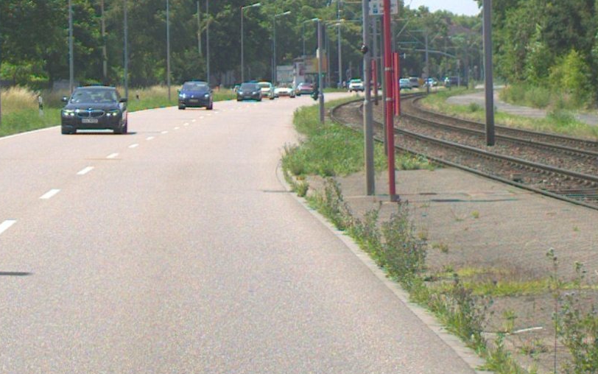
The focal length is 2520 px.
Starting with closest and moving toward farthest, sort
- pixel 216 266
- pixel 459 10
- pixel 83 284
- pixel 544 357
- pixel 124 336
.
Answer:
1. pixel 544 357
2. pixel 124 336
3. pixel 83 284
4. pixel 216 266
5. pixel 459 10

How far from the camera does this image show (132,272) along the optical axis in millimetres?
20355

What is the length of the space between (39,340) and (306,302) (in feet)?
10.6

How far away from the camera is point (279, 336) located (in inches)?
609

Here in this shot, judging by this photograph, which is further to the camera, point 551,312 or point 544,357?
point 551,312

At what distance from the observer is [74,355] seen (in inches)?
563

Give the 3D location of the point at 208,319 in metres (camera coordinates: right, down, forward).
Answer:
(-0.59, 0.86, 16.48)

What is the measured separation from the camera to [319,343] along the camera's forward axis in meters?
15.2

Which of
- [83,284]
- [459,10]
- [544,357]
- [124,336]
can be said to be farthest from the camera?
[459,10]

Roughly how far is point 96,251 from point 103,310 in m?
5.50

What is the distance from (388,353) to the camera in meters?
14.6

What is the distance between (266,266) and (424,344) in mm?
5777

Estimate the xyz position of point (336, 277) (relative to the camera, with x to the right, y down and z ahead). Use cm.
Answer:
(30, 71, 2005)

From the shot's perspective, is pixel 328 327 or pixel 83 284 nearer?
pixel 328 327

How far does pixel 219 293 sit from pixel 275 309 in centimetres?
132

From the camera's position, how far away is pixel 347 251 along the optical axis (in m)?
22.7

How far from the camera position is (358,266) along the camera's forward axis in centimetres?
2113

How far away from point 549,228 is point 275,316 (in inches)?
327

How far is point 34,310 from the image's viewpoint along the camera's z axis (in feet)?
55.0

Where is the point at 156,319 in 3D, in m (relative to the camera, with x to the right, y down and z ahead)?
(-0.92, 0.85, 16.36)

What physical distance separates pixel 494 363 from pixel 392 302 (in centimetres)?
375

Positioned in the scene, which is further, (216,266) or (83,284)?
(216,266)

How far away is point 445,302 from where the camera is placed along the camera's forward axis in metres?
17.5
